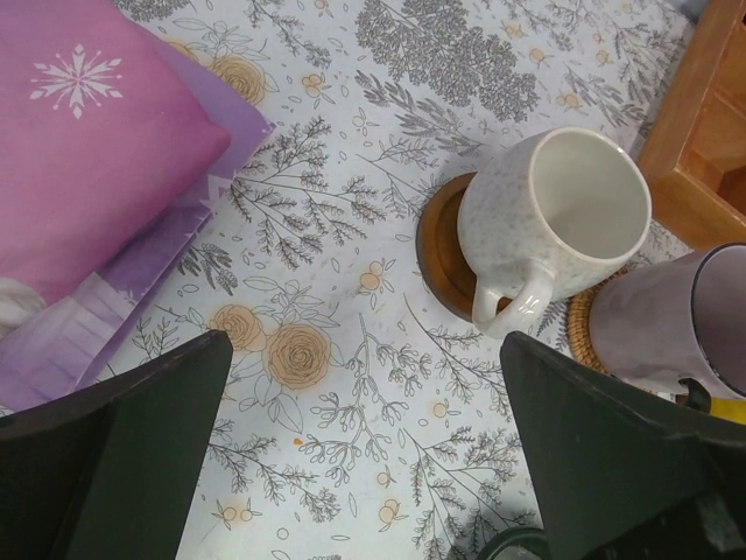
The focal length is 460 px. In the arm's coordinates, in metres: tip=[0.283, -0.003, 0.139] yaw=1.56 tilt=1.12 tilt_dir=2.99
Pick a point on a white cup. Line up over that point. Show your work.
White cup: at (525, 218)
Going straight down, the gripper lands at: (307, 363)
Gap right in the image ≈ 0.093 m
Gap up in the image ≈ 0.069 m
Image right, in the arm's axes = (cos(yaw), sin(yaw)) = (cos(1.56), sin(1.56)) = (0.011, 1.000)
Image up, in the arm's axes = (-sin(yaw), cos(yaw)) = (-1.000, 0.011)
Move = gap right × image right + gap up × image up = 0.093 × (0.011, 1.000) + 0.069 × (-1.000, 0.011) = (-0.068, 0.094) m
Goal = tip + move = (0.283, -0.003) + (-0.068, 0.094) = (0.215, 0.091) m
Length of the move = √((-0.068)² + 0.094²) = 0.116 m
Already lined up (within 0.02 m)? 0.116 ≥ 0.02, so no
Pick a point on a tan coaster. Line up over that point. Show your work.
Tan coaster: at (578, 309)
Going straight down, the gripper lands at: (307, 363)
Gap right in the image ≈ 0.191 m
Gap up in the image ≈ 0.041 m
Image right, in the arm's axes = (cos(yaw), sin(yaw)) = (cos(1.56), sin(1.56)) = (0.011, 1.000)
Image up, in the arm's axes = (-sin(yaw), cos(yaw)) = (-1.000, 0.011)
Move = gap right × image right + gap up × image up = 0.191 × (0.011, 1.000) + 0.041 × (-1.000, 0.011) = (-0.039, 0.191) m
Goal = tip + move = (0.283, -0.003) + (-0.039, 0.191) = (0.244, 0.188) m
Length of the move = √((-0.039)² + 0.191²) = 0.195 m
Already lined up (within 0.02 m)? 0.195 ≥ 0.02, so no
